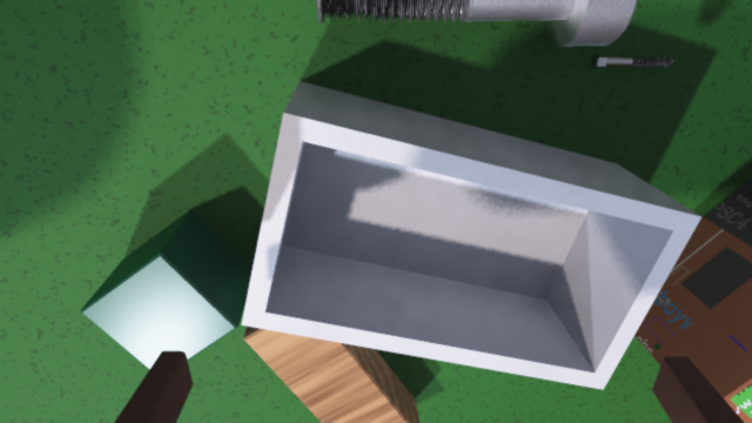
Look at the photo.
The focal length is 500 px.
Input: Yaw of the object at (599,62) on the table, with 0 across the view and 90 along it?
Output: 1 deg
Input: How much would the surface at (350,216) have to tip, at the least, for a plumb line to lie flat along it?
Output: 90 deg
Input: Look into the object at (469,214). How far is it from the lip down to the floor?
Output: 42 mm
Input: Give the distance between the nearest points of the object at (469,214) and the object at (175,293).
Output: 10 mm
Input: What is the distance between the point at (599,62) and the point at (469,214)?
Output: 67 mm
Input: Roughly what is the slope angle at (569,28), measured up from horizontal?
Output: 90 deg
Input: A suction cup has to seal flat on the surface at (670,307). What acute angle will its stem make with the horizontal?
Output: 0 deg
